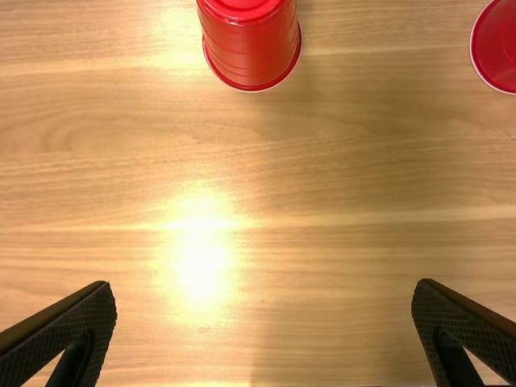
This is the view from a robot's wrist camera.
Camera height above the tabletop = 31.4 cm
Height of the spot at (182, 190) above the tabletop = 0.0 cm
